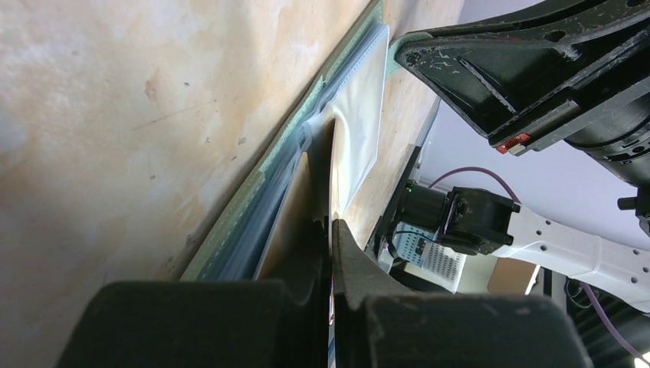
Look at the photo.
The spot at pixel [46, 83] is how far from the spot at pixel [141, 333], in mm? 35
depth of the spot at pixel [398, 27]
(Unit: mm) 198
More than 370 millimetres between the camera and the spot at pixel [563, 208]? Yes.
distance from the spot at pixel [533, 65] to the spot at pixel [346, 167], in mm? 122
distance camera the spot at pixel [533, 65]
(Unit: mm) 184
